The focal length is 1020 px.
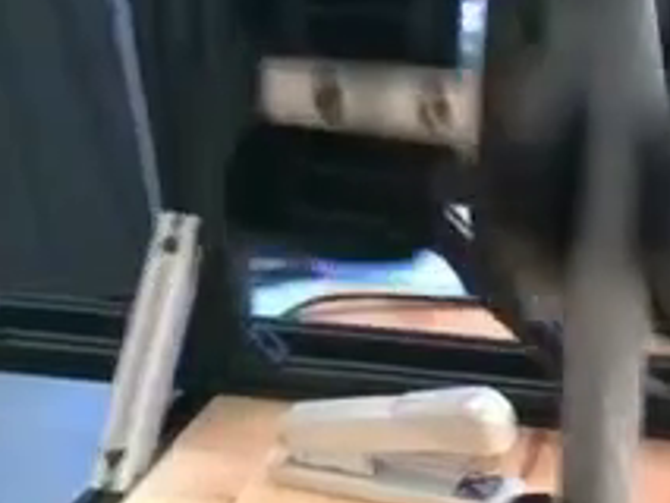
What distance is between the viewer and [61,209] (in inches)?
114.35

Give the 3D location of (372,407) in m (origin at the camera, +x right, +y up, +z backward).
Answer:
(0.020, -0.076, -0.503)

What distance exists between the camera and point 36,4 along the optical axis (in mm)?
2780

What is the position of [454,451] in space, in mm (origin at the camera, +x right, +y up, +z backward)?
(57, -94, -476)

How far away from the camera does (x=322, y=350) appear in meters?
0.622

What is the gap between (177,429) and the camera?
1.885 ft

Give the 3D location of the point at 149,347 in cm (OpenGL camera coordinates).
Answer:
(-9.1, -5.0, -55.1)

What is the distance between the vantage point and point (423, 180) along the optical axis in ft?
0.584

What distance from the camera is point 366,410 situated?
0.503 metres

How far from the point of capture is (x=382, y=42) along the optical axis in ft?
0.599

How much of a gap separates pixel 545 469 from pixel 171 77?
27.6cm

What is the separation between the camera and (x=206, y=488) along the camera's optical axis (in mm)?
516

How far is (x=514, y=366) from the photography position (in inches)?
22.88
